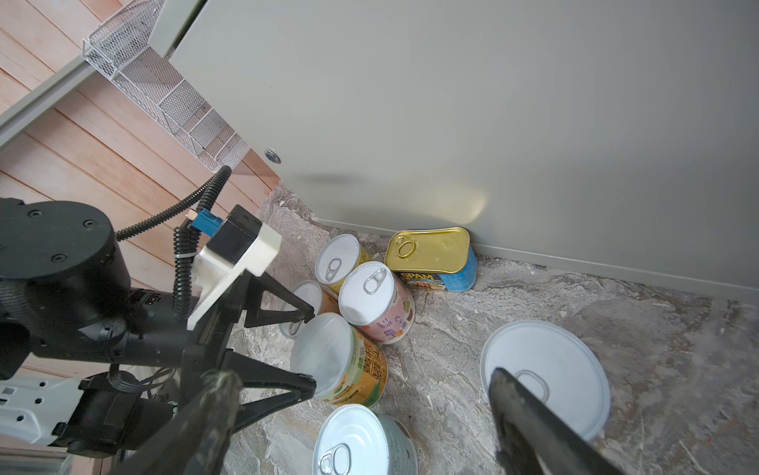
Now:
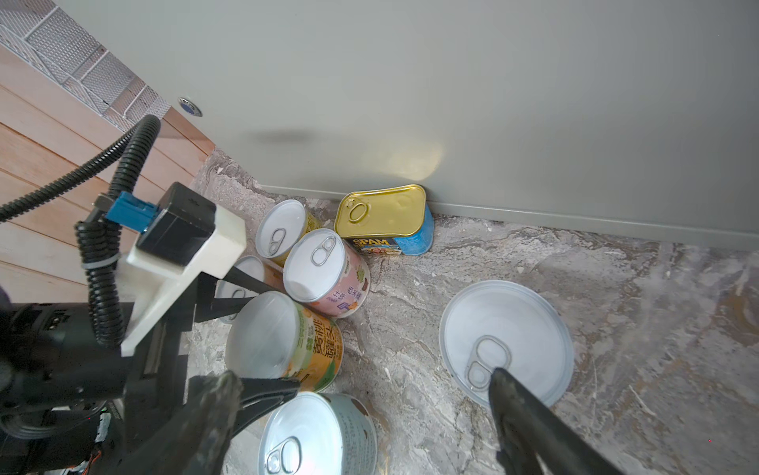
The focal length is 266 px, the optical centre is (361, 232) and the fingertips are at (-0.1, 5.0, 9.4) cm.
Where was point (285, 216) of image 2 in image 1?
[341, 248]
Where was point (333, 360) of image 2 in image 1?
[379, 382]
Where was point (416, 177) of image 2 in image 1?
[460, 221]
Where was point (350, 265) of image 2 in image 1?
[398, 295]
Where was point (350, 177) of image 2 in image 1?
[399, 216]
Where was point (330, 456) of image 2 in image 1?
[377, 465]
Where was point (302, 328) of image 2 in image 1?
[355, 347]
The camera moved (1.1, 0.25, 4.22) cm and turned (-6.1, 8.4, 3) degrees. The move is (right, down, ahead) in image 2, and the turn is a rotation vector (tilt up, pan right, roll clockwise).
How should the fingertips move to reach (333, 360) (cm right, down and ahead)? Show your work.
Match in image 1: (379, 382)
Lens distortion: small
With the camera's turn undone = (379, 382) rotated by (6.1, -8.4, -3) degrees = (347, 346)
Disparity in x = 347 − 333 = 14 px
Pixels from centre = 347 − 361 = -14 px
Depth = (focal length × move right − pixels from centre × move ahead) / disparity = (266 × 1.1 − (-14) × 4.22) / 14 = (292.6 − (-59.08)) / 14 = 351.68 / 14 = 25.1 cm
Right of the camera ≈ -2.6 cm
Down from the camera ≈ 11.3 cm
Offset = (right, down, depth) − fingertips = (-2.6, 11.3, 25.1) − (-0.1, 5.0, 9.4) = (-2.5, 6.3, 15.7) cm
Would closing now pinch that exact spot? no
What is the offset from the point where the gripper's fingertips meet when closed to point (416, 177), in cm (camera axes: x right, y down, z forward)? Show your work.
Match in image 1: (460, 221)
Lens distortion: small, but non-square pixels can throw off triangulation
Estimated depth ≈ 26.1 cm
Right of the camera ≈ 5.4 cm
Down from the camera ≈ -5.1 cm
Offset = (right, down, depth) − fingertips = (5.4, -5.1, 26.1) − (-0.1, 5.0, 9.4) = (5.5, -10.1, 16.7) cm
Would closing now pinch that exact spot? no
